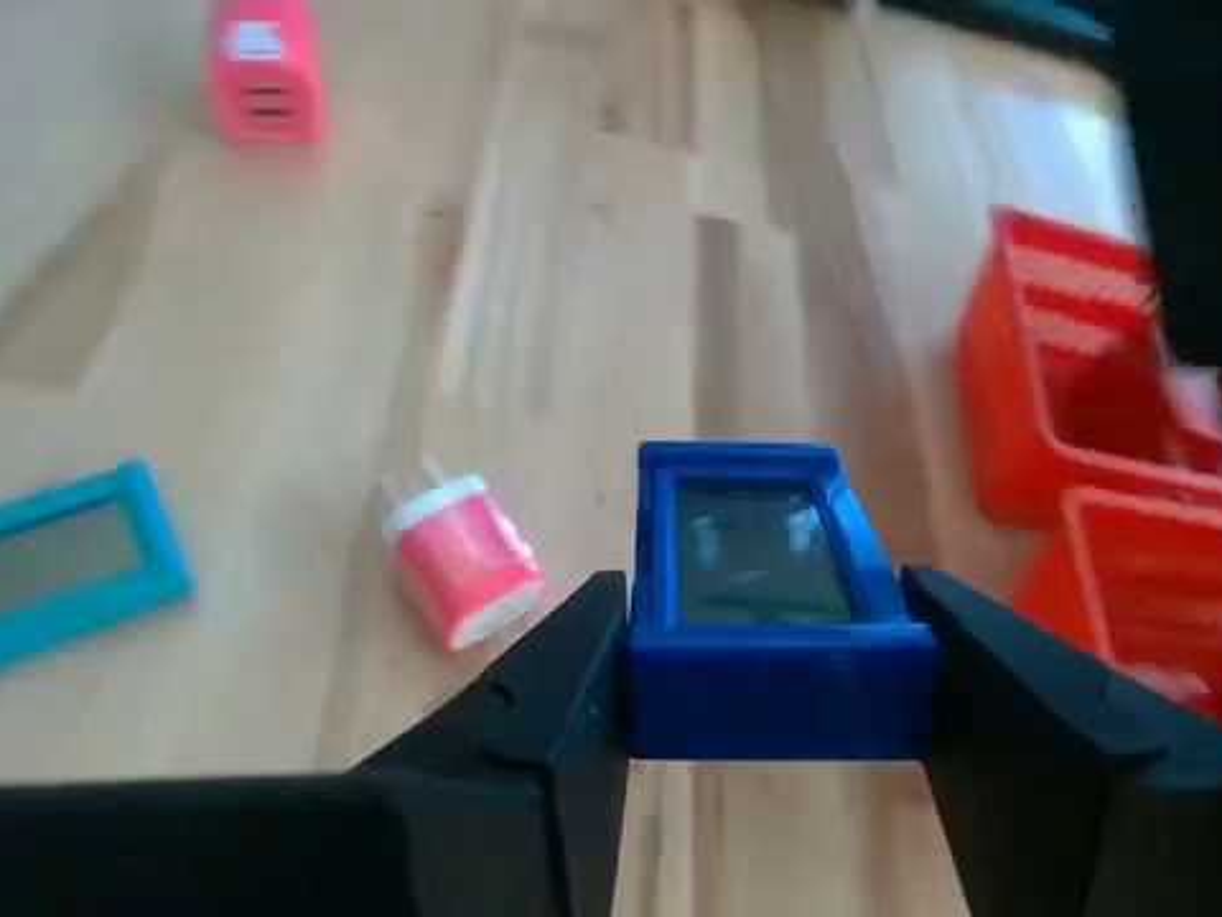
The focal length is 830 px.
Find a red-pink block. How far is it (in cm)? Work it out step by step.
Pixel: (266, 100)
Edge pixels: (210, 72), (316, 72)
Size in the image = 316 - 210 = 106 px
Real size ≈ 3.4 cm
Depth = focal length · real size / size in the image = 830 · 3.4 / 106 = 26.6 cm
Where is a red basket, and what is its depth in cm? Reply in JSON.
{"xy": [1187, 589], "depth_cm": 27.2}
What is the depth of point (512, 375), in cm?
27.7
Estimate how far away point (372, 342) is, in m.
0.268
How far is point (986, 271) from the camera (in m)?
0.309
